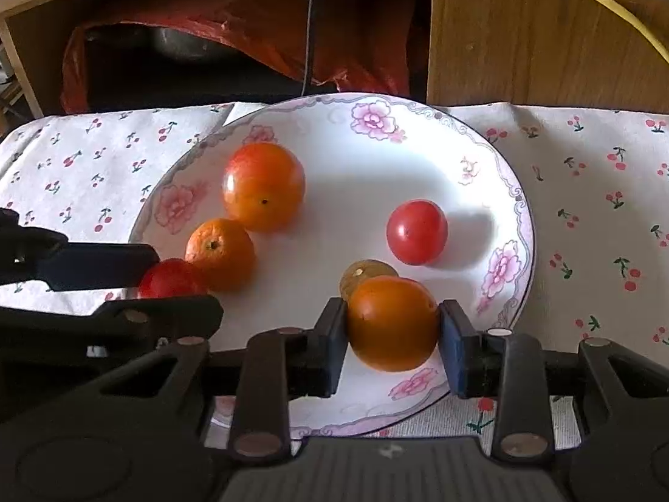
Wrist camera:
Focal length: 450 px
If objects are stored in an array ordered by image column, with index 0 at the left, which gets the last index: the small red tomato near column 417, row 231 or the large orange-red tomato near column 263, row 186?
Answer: The small red tomato
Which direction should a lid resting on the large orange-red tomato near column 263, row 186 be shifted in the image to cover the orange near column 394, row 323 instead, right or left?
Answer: Right
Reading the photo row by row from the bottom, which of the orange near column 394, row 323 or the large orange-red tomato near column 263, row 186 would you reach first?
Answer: The orange
